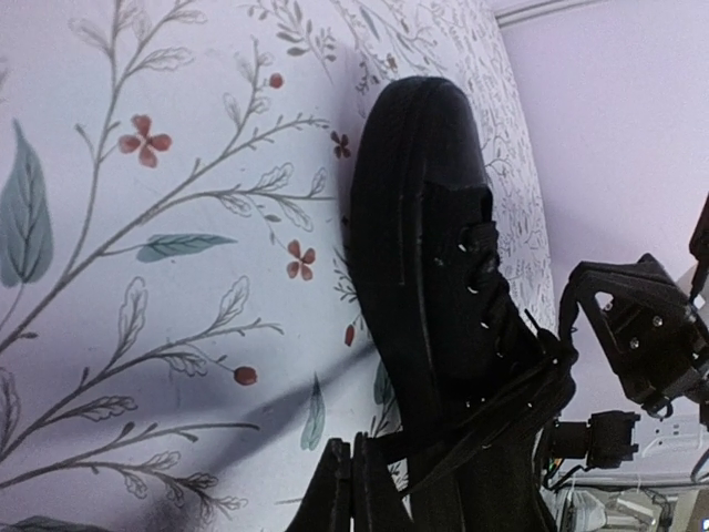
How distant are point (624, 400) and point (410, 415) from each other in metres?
0.759

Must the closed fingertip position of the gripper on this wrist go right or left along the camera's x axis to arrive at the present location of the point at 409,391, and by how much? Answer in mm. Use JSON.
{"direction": "right", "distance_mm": 24}

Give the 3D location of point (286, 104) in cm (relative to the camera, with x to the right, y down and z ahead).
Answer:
(-2.3, -5.5, 12.5)

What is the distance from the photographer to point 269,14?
12.1 cm

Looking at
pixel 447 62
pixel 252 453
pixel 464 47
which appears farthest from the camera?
pixel 464 47

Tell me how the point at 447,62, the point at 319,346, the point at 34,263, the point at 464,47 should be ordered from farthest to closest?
the point at 464,47 > the point at 447,62 > the point at 319,346 > the point at 34,263

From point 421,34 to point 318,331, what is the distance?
236 mm

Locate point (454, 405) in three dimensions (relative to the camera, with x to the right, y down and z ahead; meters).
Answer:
(0.040, 0.056, 0.136)

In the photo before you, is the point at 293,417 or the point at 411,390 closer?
the point at 293,417

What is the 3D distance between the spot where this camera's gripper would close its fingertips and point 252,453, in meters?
0.030

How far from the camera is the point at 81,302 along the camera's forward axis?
0.221ft

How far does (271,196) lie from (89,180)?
58mm

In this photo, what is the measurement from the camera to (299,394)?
117 mm

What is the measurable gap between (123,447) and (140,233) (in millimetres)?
51

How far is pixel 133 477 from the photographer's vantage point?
6.9cm

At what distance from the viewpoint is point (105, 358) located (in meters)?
0.070

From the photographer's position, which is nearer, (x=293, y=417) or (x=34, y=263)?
(x=34, y=263)

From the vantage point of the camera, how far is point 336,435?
12.7cm

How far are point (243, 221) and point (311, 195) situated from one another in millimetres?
33

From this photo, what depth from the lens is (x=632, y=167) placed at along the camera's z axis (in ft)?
1.808

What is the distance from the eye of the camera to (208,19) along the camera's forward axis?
0.325ft

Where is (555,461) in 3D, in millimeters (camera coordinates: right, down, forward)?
(362, 355, 537)

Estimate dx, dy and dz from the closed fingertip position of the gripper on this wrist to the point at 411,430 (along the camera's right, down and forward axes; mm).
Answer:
(23, 14, 41)

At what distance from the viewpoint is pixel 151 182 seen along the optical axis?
3.29 inches

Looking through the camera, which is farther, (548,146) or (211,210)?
(548,146)

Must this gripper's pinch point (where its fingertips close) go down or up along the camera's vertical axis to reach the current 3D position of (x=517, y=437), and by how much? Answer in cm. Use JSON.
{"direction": "down", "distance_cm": 2.4}

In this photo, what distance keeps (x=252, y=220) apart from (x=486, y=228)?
0.086 metres
